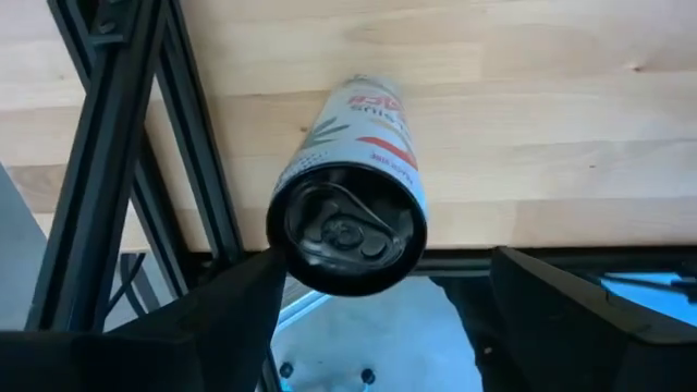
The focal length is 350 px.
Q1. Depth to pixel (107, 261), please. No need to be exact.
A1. 16 cm

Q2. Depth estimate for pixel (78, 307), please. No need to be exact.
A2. 15 cm

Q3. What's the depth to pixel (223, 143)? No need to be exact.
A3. 28 cm

